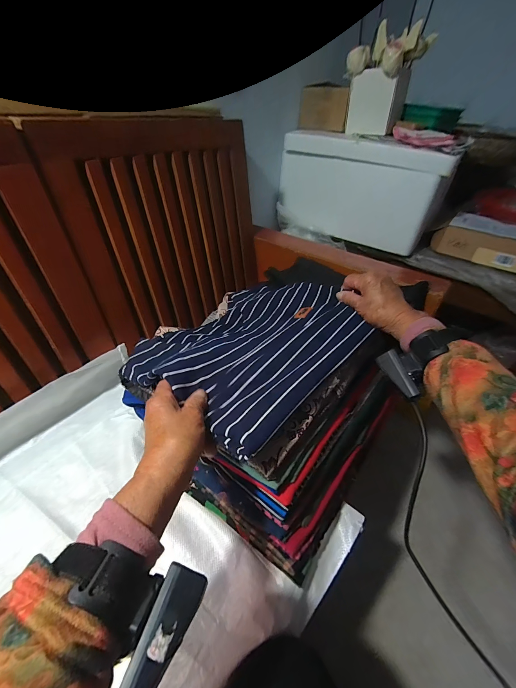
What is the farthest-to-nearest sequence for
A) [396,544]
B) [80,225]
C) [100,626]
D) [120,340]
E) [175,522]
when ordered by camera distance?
[396,544]
[120,340]
[80,225]
[175,522]
[100,626]

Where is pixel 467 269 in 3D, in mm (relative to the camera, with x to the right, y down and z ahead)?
(644, -229, 874)

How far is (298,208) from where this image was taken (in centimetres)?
107.3

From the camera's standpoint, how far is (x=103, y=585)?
179 millimetres

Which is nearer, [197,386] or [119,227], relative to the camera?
[197,386]

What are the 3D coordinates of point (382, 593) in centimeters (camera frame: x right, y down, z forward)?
(29.8, 59.5, 67.8)

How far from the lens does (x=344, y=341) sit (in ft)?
1.309

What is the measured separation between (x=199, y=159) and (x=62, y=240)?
1.144ft

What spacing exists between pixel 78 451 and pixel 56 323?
22.8 cm

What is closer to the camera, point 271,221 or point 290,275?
point 290,275

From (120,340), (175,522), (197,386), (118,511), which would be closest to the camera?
(118,511)

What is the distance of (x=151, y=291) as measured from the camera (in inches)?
25.10

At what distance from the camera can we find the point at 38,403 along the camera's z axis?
50.3 cm

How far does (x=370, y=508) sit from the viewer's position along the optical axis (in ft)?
2.520

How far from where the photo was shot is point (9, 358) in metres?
0.460

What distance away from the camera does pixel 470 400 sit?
29.1 cm

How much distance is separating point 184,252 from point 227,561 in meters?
0.604

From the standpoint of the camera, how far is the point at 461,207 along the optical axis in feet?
3.672

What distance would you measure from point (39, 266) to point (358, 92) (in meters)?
0.957

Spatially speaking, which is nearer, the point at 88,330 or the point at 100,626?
the point at 100,626

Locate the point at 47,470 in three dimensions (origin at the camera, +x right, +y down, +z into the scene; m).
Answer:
(-0.352, 0.211, 0.474)

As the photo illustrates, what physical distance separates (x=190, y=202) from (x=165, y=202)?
0.069m

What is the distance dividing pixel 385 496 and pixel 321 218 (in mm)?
946
